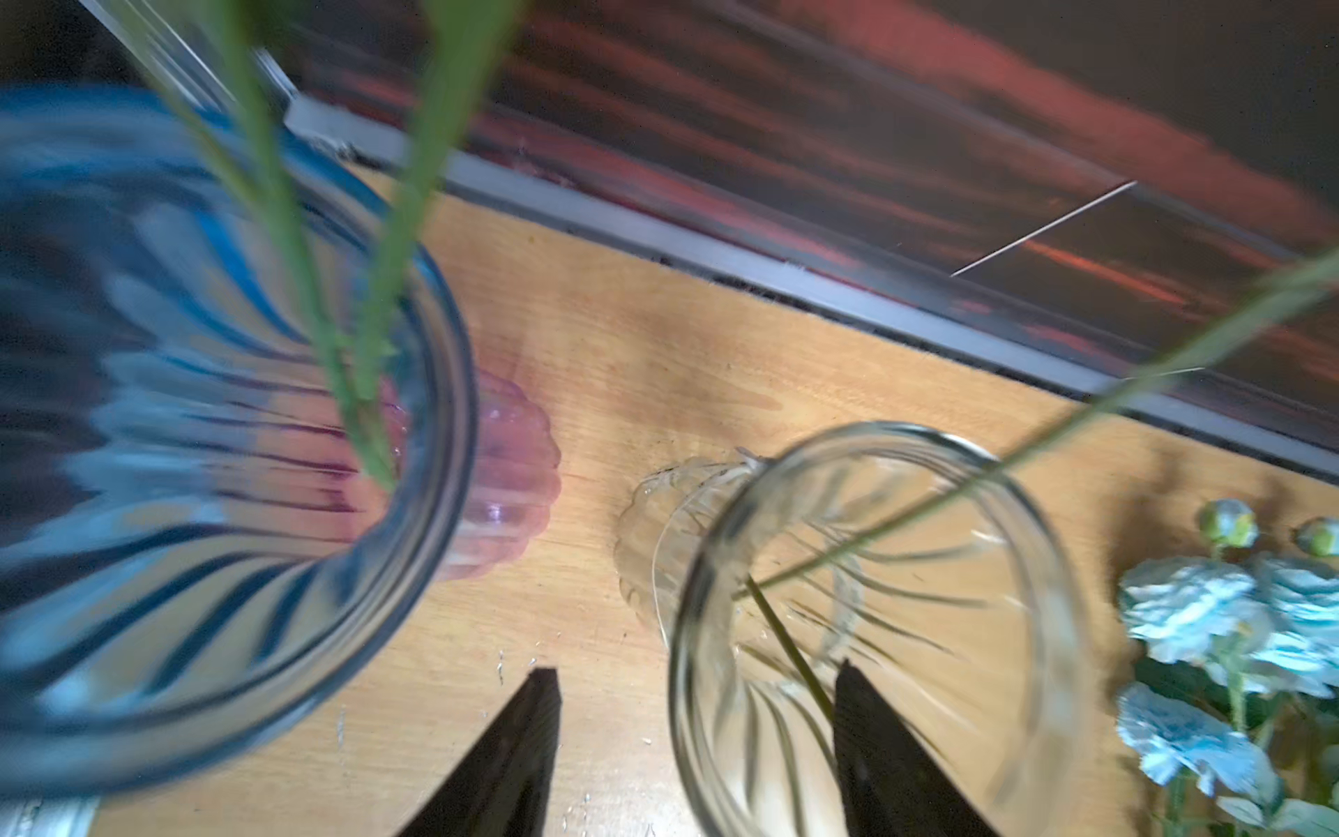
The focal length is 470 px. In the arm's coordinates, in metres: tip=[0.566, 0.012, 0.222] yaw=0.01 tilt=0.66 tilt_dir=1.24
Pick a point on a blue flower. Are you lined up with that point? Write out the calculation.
Blue flower: at (1174, 734)
Going straight down, the gripper lands at: (605, 561)
Error right in the image ≈ 0.389 m
Error up in the image ≈ -0.118 m
Image right, in the arm's axes = (cos(yaw), sin(yaw)) = (cos(0.01), sin(0.01)) = (1.000, 0.010)
Image up, in the arm's axes = (-sin(yaw), cos(yaw)) = (-0.010, 1.000)
Move = error right × image right + error up × image up = 0.389 × (1.000, 0.010) + (-0.118) × (-0.010, 1.000) = (0.390, -0.114) m
Goal = tip + move = (0.566, 0.012) + (0.390, -0.114) = (0.956, -0.102) m
Length of the move = √(0.390² + (-0.114)²) = 0.406 m
Lined up (within 0.02 m)? 0.406 ≥ 0.02, so no
